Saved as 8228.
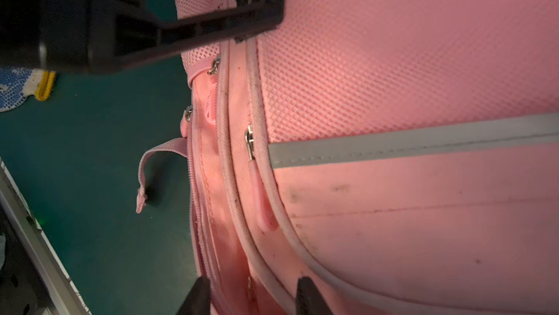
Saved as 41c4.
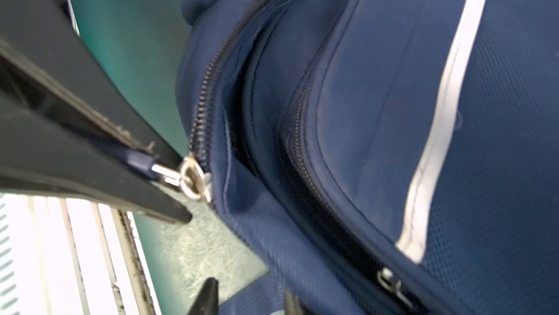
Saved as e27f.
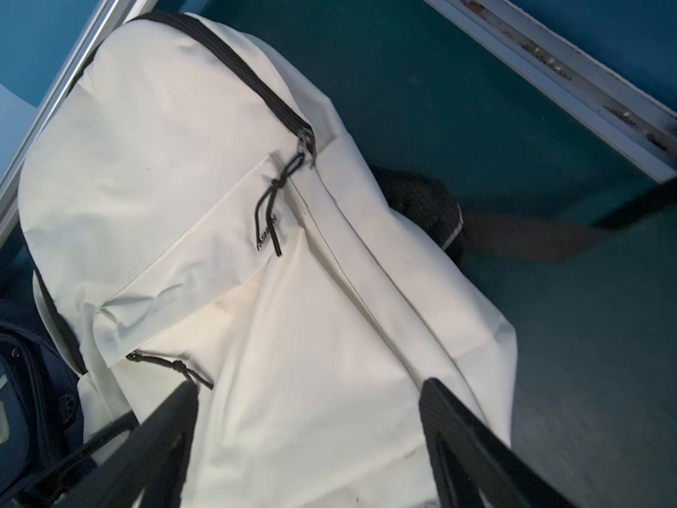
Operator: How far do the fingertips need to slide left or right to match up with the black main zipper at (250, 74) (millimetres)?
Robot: left by 45
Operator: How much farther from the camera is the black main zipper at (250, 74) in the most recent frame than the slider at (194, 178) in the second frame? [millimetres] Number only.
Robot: 135
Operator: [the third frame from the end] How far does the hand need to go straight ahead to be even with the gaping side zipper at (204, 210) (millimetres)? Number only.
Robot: 52
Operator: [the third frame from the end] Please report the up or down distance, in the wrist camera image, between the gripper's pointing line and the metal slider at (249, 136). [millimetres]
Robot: up by 43
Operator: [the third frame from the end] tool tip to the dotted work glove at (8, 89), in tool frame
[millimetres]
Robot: left by 331, up by 4, forward by 290
